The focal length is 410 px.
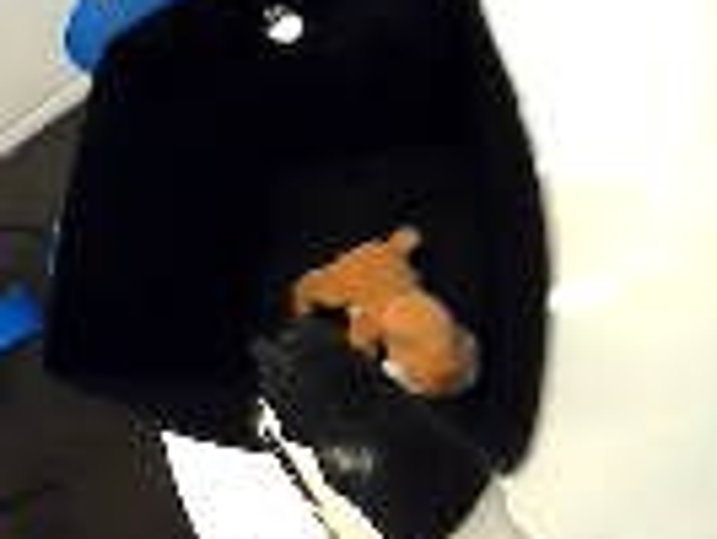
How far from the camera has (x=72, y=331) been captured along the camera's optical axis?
23.1cm

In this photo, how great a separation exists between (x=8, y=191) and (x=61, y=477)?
193.2 centimetres

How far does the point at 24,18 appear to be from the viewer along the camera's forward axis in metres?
1.267

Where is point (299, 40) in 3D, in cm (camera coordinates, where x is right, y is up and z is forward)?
(-3.8, 18.8, 30.6)

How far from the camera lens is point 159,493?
4.209 ft

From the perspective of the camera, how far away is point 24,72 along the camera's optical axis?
155.6 cm

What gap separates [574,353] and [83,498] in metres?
1.886

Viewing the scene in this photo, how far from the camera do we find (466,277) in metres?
0.422

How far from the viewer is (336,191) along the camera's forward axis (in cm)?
48.1

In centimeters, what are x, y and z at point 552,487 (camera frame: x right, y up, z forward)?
(20.1, -20.3, 36.6)

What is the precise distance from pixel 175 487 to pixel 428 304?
4.570ft

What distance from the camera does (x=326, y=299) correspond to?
0.413 meters

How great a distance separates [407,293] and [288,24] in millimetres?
258

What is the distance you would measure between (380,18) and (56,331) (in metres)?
0.330

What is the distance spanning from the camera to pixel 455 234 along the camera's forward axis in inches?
17.21

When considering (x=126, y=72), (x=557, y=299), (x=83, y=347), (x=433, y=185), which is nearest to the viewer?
(x=83, y=347)

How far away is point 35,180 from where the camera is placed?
1893 millimetres

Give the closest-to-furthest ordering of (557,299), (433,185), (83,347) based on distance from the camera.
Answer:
1. (83,347)
2. (557,299)
3. (433,185)

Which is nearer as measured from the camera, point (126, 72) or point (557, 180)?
point (126, 72)

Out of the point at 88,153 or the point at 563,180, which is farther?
the point at 563,180

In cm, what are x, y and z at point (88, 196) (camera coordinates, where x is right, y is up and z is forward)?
(-19.3, 5.5, 24.8)

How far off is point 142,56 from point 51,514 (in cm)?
209.5
